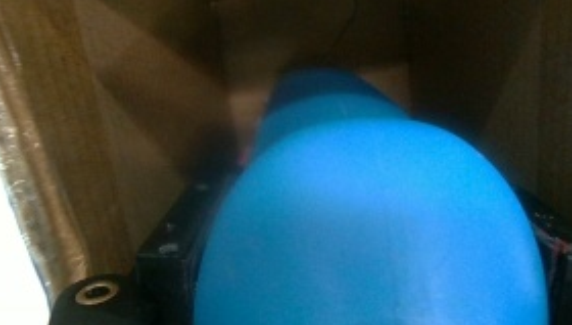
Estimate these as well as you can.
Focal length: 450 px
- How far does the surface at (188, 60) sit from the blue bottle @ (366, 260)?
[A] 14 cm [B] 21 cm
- [A]
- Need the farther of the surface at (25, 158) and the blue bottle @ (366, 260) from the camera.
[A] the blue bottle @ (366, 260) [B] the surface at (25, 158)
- [B]
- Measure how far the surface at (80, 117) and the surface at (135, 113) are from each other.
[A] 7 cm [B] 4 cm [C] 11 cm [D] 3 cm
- [D]
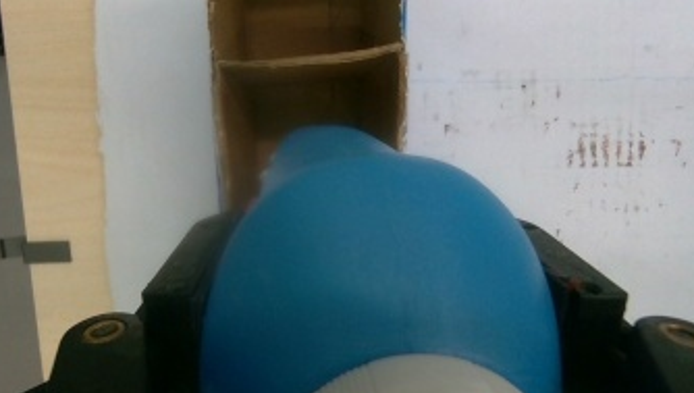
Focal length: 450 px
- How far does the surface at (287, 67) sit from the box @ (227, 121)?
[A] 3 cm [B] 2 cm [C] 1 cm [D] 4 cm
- [D]
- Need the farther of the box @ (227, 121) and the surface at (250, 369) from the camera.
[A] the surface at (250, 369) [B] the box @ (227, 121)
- [B]
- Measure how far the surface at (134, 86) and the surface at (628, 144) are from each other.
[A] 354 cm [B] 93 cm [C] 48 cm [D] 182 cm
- [C]
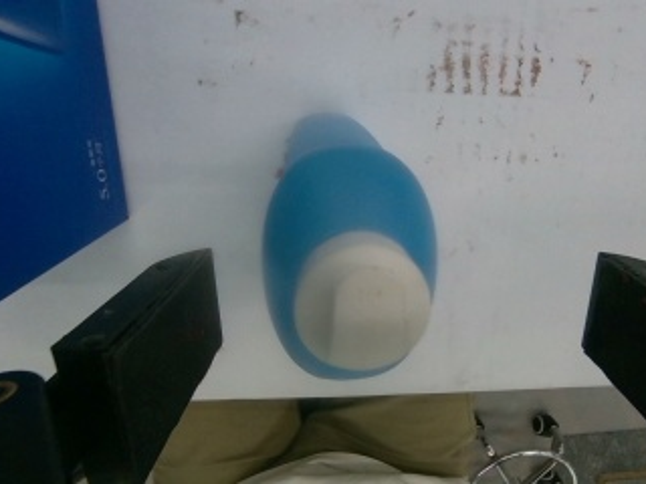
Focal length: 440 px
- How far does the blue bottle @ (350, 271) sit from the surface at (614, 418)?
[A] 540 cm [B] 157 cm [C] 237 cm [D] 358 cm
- [B]
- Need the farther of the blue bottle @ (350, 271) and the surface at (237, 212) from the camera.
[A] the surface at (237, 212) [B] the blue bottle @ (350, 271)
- [A]
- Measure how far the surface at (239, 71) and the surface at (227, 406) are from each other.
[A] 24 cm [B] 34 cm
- [B]
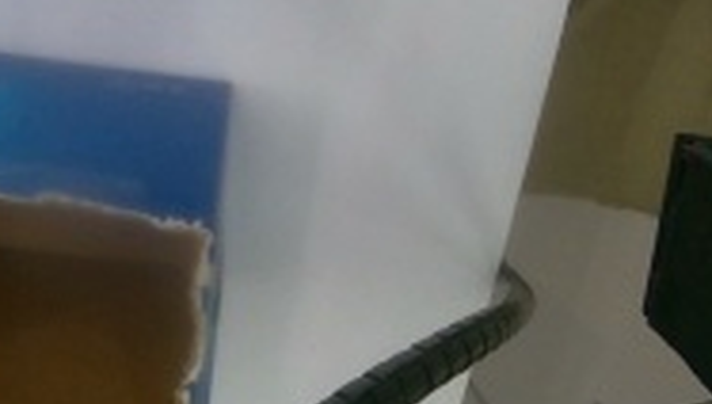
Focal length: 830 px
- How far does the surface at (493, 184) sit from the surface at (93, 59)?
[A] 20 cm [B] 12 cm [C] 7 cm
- [A]
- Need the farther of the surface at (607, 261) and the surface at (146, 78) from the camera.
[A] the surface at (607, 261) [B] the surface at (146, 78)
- [A]
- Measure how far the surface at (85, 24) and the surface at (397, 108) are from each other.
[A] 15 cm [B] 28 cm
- [A]
